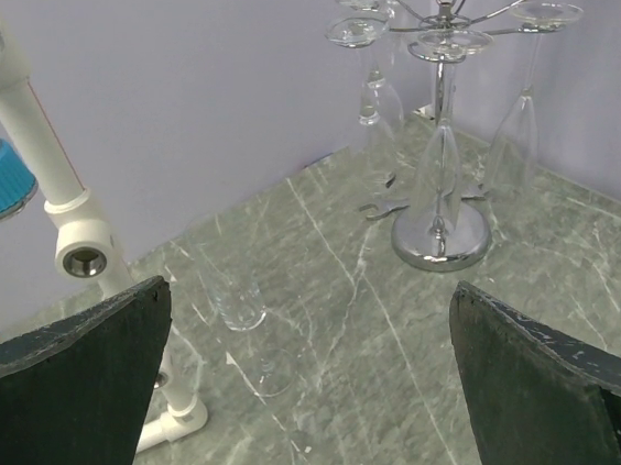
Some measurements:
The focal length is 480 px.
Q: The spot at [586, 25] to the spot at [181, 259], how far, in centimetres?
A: It's about 71.3 cm.
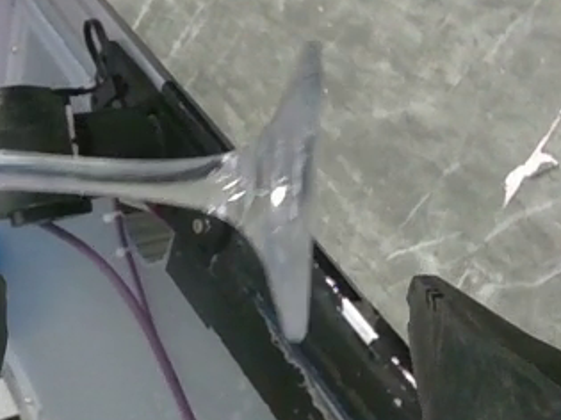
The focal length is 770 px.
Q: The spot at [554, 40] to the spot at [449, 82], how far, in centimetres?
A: It's about 5.6 cm.
